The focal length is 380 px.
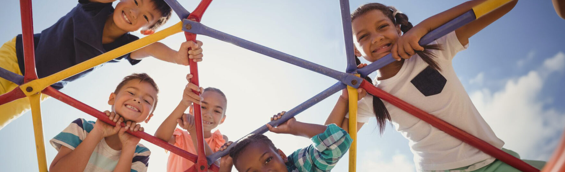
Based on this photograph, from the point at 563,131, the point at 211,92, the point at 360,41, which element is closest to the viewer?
the point at 563,131

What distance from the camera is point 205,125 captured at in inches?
81.8

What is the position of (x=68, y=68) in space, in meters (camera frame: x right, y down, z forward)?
(-0.83, -0.07, 1.42)

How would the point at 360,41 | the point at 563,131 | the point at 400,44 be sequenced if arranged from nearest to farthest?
1. the point at 563,131
2. the point at 400,44
3. the point at 360,41

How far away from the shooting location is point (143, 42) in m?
1.43

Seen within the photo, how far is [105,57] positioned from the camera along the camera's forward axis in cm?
143

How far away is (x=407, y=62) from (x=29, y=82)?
1.48 metres

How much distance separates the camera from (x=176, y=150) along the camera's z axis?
1706 millimetres

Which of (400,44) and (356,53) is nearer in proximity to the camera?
(400,44)

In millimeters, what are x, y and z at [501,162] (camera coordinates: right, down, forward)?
(767, 271, 1438)

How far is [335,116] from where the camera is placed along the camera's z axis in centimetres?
167

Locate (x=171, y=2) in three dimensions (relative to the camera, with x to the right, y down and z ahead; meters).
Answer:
(-0.42, -0.32, 1.44)

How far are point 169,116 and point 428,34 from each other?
1.11 m

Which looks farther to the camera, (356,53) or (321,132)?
(356,53)

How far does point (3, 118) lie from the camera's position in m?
1.74

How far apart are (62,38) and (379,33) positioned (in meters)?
1.39

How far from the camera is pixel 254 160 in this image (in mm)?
1424

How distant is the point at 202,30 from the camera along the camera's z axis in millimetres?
1470

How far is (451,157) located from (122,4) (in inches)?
59.4

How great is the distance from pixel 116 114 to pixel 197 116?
13.3 inches

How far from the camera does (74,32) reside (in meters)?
1.63

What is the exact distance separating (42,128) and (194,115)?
1.94 ft

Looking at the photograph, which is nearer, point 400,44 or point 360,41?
point 400,44
